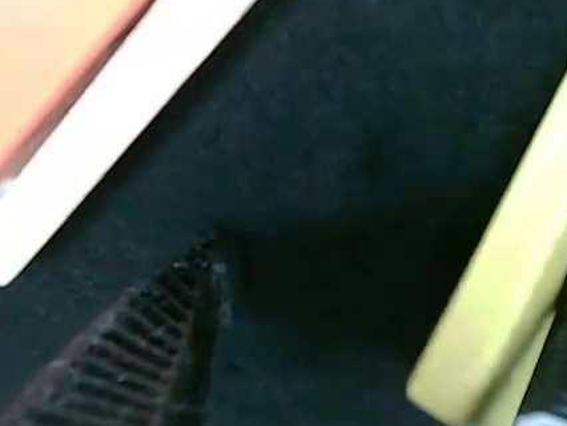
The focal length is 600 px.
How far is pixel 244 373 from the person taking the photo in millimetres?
135

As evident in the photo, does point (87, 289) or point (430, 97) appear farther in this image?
point (87, 289)

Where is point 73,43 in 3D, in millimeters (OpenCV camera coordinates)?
(-30, -24, 84)

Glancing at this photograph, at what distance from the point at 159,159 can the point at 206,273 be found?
0.073 ft

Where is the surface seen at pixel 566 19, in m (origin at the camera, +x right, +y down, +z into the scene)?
(0.043, -0.029, 0.090)

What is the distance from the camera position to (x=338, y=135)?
0.335 ft

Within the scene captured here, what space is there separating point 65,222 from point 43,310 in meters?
0.02

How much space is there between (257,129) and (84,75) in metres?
0.03

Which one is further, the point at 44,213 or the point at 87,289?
the point at 87,289

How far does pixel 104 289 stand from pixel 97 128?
42 mm

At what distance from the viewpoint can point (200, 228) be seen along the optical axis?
0.376 feet

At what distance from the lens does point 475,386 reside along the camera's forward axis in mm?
88

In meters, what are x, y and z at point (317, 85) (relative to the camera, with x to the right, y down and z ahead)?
(0.006, -0.021, 0.097)

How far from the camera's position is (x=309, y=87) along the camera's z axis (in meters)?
0.10

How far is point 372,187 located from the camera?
0.354ft

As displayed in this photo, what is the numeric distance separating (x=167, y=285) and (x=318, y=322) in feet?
0.11

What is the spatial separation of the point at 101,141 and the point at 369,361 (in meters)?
0.07

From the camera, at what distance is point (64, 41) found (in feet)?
0.28

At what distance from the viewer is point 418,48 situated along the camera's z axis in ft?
0.31

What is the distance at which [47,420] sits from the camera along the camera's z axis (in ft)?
0.27
